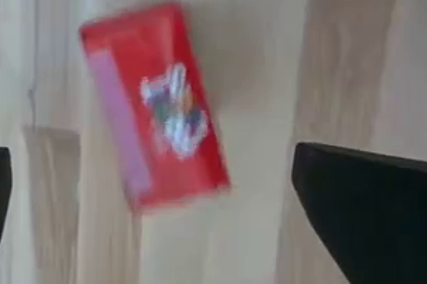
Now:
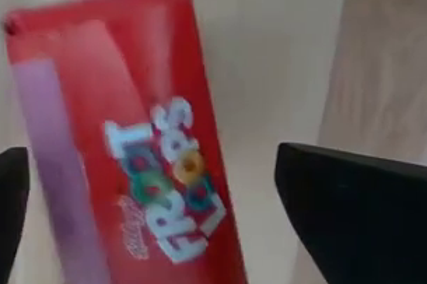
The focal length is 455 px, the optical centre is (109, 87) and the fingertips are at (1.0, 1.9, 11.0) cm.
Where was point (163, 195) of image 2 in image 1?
[173, 115]
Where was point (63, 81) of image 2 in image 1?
[117, 61]
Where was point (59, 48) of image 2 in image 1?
[113, 43]
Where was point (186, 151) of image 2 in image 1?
[184, 91]
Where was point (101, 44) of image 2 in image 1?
[135, 40]
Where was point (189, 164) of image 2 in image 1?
[186, 98]
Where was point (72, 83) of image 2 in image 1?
[121, 61]
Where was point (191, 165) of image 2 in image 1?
[187, 99]
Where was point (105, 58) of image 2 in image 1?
[138, 47]
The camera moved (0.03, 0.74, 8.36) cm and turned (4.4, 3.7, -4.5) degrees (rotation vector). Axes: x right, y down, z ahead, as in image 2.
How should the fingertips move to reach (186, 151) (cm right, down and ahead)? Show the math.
In image 1: (184, 91)
Lens distortion: small
Corrected for the turn = (184, 91) rotated by (-4.4, -3.7, 4.5) degrees = (152, 131)
Shift in x = 152 - 186 = -34 px
Pixels from centre = 152 - 109 = 43 px
Depth = (focal length * move right - pixels from centre * move ahead) / shift = (455 * 0.03 - 43 * 8.36) / (-34) = (13.65 - 359.48) / (-34) = -345.83 / (-34) = 10.2 cm
Right of the camera = (x - centre x) * depth / focal length = (186 - 109) * 10.2 / 455 = 1.7 cm
Down from the camera = (y - centre y) * depth / focal length = (151 - 87) * 10.2 / 455 = 1.4 cm
From the fingertips = (right, down, depth) - fingertips = (1.7, 1.4, 10.2) - (1.0, 1.9, 11.0) = (0.7, -0.5, -0.8) cm
Between the fingers? yes
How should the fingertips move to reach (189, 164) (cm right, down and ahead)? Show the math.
In image 1: (186, 98)
Lens distortion: small
Corrected for the turn = (186, 98) rotated by (-4.4, -3.7, 4.5) degrees = (154, 138)
Shift in x = 154 - 189 = -35 px
Pixels from centre = 154 - 109 = 45 px
Depth = (focal length * move right - pixels from centre * move ahead) / shift = (455 * 0.03 - 45 * 8.36) / (-35) = (13.65 - 376.2) / (-35) = -362.55 / (-35) = 10.4 cm
Right of the camera = (x - centre x) * depth / focal length = (189 - 109) * 10.4 / 455 = 1.8 cm
Down from the camera = (y - centre y) * depth / focal length = (164 - 87) * 10.4 / 455 = 1.8 cm
From the fingertips = (right, down, depth) - fingertips = (1.8, 1.8, 10.4) - (1.0, 1.9, 11.0) = (0.8, -0.1, -0.6) cm
Between the fingers? yes
